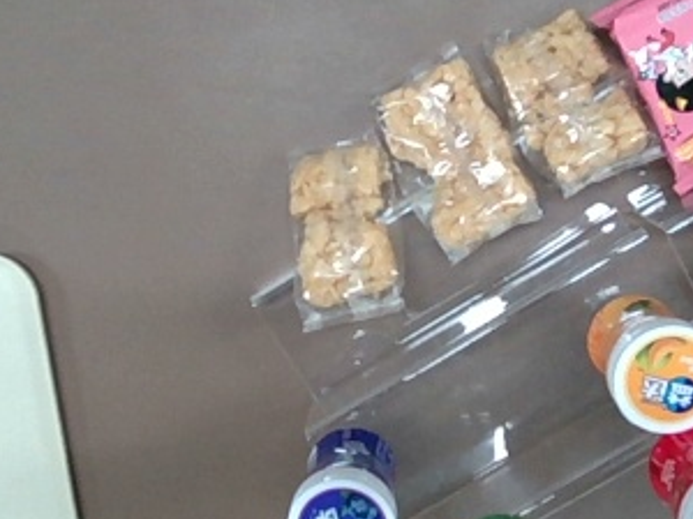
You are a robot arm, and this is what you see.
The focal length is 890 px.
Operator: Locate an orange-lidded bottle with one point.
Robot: <659, 367>
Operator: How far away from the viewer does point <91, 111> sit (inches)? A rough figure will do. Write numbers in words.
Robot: Twenty-four inches
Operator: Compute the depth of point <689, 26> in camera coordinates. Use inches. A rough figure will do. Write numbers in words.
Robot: Nineteen inches
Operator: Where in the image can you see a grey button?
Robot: No grey button in view
